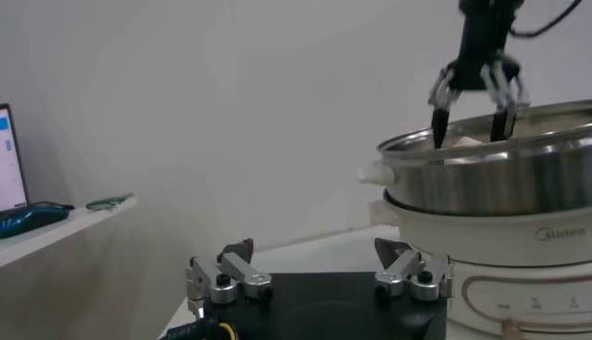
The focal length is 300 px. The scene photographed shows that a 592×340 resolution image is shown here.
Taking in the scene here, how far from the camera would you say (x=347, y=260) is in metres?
0.60

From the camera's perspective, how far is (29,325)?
2.692 feet

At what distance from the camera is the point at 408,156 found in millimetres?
361

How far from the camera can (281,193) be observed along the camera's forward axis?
0.74 meters

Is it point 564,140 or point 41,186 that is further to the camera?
point 41,186

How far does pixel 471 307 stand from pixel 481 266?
4.9 centimetres

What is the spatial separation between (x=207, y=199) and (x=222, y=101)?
9.46 inches

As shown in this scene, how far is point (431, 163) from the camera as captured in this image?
0.33 meters

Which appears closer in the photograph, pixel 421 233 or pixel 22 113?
pixel 421 233

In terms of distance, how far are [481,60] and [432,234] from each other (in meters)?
0.22

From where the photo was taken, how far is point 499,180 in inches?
11.38

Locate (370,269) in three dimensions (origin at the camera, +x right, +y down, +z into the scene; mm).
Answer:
(129, 173, 545)

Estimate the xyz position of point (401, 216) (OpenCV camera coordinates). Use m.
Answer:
(0.135, 0.057, 0.398)

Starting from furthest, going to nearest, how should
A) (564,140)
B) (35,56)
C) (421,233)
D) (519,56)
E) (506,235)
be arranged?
(35,56), (519,56), (421,233), (506,235), (564,140)

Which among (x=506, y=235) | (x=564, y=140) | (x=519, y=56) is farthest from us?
(x=519, y=56)

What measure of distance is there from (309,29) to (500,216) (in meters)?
0.56

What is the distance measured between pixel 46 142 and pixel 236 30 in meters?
0.55

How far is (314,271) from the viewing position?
0.58 meters

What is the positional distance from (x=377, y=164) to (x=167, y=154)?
53.2cm

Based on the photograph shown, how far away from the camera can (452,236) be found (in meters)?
0.34

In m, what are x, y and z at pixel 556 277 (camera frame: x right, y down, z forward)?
(0.244, 0.099, 0.285)

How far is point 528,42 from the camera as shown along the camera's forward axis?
2.132 feet

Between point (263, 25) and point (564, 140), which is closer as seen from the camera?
point (564, 140)
